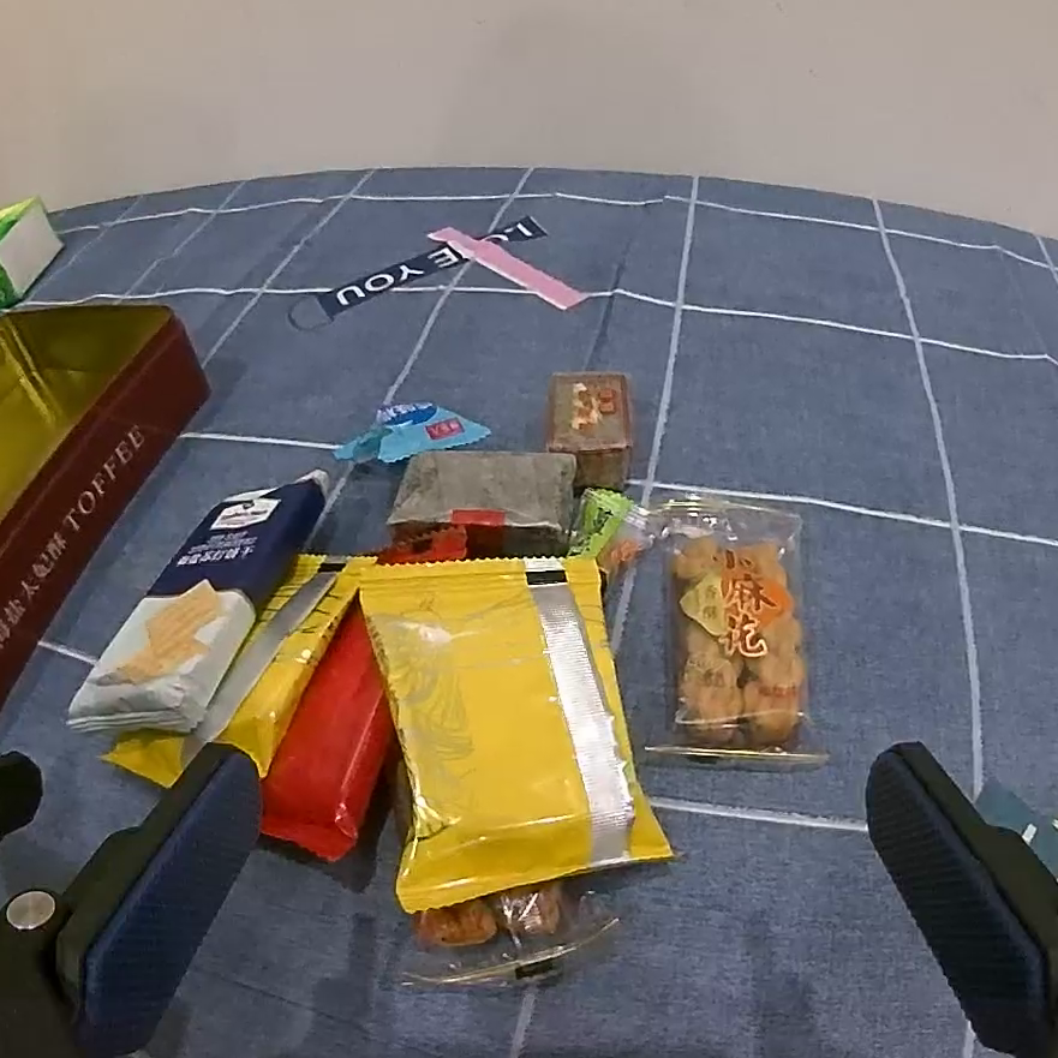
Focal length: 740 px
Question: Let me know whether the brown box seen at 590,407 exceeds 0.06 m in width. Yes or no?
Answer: no

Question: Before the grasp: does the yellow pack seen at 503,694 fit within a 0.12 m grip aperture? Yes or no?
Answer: yes

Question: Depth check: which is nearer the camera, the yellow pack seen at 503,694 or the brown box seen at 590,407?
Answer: the yellow pack

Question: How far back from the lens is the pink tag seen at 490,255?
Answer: 0.406 m

